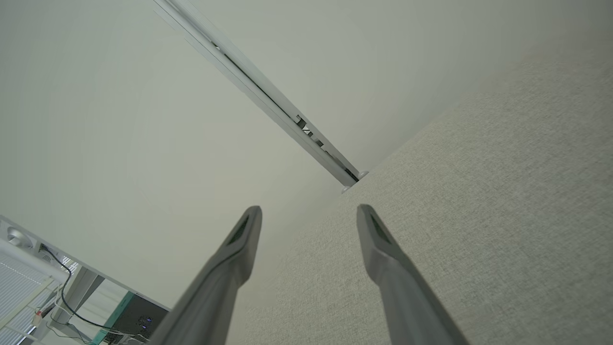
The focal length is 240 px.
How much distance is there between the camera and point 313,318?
26.4 centimetres

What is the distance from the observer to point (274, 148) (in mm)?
666

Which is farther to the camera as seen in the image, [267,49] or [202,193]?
[202,193]

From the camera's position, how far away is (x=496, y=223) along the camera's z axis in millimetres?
192

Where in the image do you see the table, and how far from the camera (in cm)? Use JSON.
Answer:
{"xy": [479, 191], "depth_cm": 22.6}

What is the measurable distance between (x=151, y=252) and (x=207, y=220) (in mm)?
265

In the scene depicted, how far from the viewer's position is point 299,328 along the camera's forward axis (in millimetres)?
271

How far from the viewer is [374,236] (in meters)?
0.084

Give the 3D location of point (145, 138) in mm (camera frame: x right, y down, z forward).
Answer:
(-441, -91, 648)

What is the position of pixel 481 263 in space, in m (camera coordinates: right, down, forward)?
(0.136, 0.071, 0.180)

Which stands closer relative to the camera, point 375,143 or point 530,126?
point 530,126

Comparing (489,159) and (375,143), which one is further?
(375,143)

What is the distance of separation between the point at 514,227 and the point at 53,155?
101.9 centimetres

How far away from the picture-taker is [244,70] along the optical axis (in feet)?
1.912

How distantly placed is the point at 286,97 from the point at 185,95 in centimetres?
25.8

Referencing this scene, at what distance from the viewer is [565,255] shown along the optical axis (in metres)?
0.146

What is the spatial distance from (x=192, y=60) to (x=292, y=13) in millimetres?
261

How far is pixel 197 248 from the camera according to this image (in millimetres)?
820
